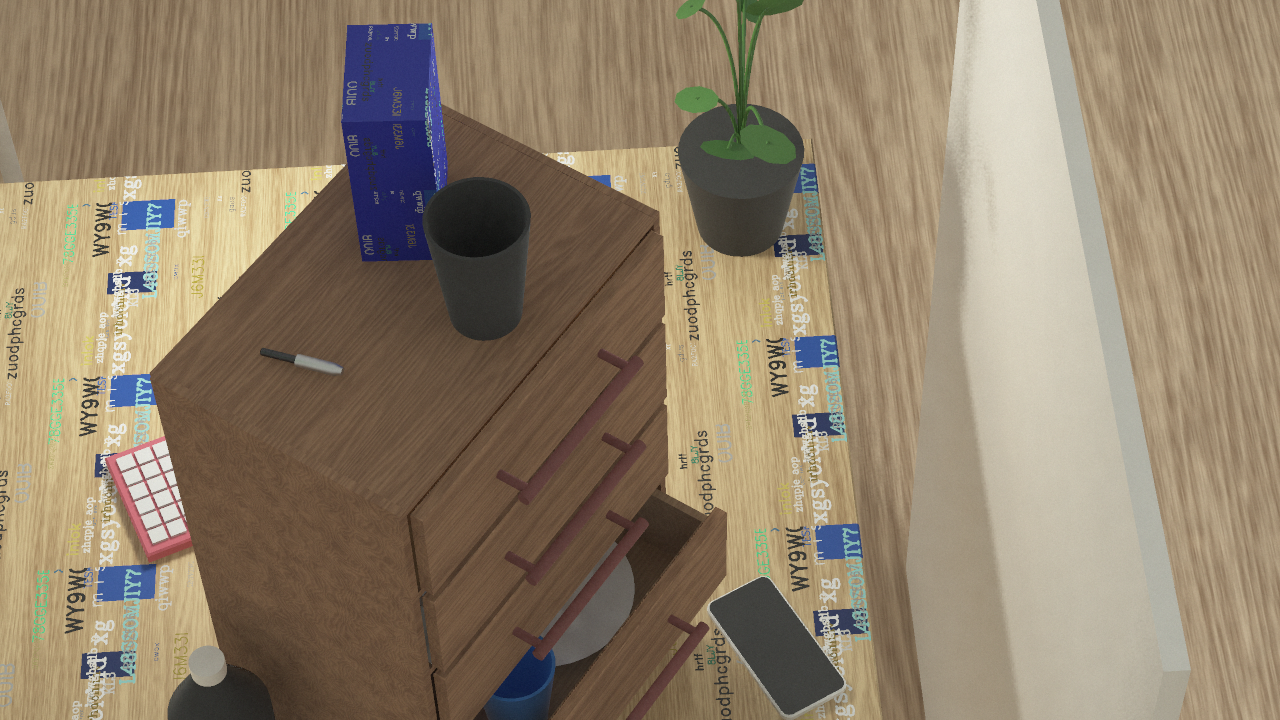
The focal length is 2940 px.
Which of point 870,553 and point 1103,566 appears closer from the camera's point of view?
point 1103,566

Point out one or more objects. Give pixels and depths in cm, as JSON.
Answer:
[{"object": "plug", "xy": [305, 362], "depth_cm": 225.8}, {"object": "phone", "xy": [776, 648], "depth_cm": 277.5}]

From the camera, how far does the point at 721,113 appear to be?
3039 mm

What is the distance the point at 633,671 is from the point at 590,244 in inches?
17.35

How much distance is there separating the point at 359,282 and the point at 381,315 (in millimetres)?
38

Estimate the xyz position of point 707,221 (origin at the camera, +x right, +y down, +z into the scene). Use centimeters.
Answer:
(7.0, -14.3, 303.4)

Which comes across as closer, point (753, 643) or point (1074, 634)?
point (1074, 634)

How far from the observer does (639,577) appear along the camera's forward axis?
2.687 meters

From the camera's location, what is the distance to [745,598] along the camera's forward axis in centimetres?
281.0

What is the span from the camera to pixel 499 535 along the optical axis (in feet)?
7.663

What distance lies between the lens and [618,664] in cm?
253.5

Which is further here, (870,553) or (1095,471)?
(870,553)

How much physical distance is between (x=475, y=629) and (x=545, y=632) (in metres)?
0.273

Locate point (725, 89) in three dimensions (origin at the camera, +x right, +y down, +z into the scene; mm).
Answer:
(128, -406, 4404)

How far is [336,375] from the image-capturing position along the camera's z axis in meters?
2.257

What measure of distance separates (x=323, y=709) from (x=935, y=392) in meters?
1.123

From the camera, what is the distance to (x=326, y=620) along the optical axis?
7.865 ft

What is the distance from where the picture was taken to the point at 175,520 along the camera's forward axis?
2867 millimetres
